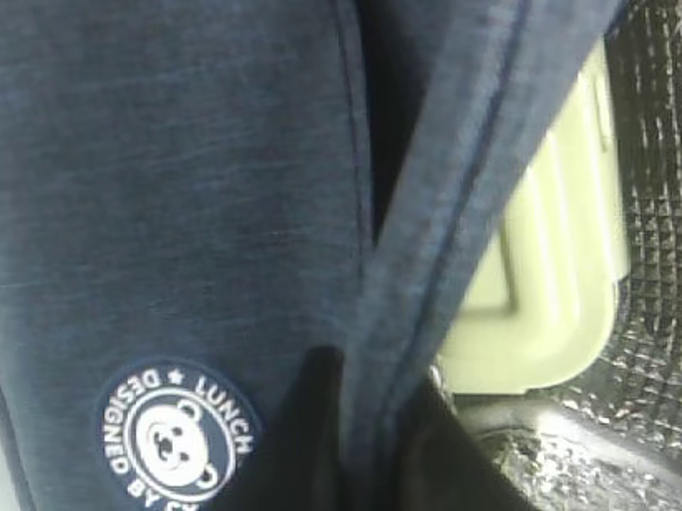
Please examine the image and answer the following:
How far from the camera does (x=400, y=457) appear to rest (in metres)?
0.090

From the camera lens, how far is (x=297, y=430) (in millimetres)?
94

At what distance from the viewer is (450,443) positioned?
0.298ft

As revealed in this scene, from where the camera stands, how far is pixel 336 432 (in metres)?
0.094

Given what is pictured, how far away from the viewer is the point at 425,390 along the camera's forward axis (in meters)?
0.103

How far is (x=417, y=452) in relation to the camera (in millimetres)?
90

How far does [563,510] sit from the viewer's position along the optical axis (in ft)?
0.866

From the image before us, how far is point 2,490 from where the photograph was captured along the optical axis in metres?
0.270
